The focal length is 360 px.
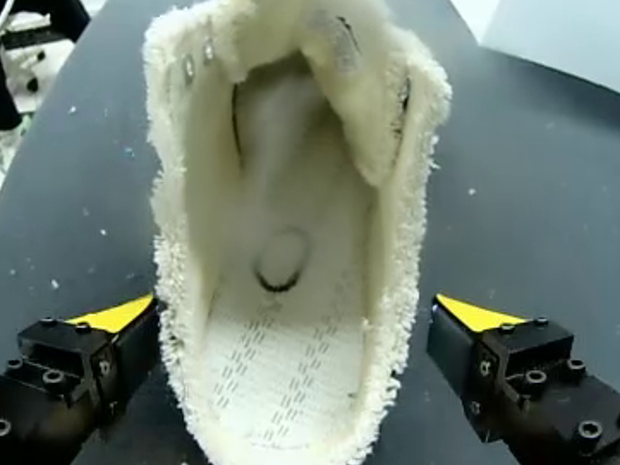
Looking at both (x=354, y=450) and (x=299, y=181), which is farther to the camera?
(x=299, y=181)

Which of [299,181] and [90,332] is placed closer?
[90,332]

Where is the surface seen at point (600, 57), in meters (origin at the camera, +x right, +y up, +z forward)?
(0.324, 0.174, 0.268)

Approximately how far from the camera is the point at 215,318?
14.2 centimetres

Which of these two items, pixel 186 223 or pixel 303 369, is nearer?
pixel 186 223

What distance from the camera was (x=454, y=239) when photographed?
185 millimetres

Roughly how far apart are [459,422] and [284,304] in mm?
98

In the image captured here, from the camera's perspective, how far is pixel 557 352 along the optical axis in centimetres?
6.9

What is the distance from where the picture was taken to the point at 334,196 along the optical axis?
0.177 meters

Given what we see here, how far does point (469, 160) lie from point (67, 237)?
23.9 centimetres

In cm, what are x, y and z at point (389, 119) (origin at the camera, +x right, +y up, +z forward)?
(2.4, 3.4, 10.5)

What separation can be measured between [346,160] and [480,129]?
0.375 feet

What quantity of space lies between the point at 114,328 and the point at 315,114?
0.524 feet

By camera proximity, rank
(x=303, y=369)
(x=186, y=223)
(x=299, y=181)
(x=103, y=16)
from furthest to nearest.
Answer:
(x=103, y=16)
(x=299, y=181)
(x=303, y=369)
(x=186, y=223)

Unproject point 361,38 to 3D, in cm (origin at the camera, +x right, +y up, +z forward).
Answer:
(1.8, 6.3, 10.7)

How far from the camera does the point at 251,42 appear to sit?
11.5 centimetres

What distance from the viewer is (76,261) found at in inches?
6.00

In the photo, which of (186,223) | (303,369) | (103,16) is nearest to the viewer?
(186,223)

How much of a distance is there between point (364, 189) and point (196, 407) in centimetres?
12.8

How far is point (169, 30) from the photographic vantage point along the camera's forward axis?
0.082 m

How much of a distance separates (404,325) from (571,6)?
34.1 cm

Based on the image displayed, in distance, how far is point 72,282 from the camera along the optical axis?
14.7cm

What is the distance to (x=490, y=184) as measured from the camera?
20.6 cm
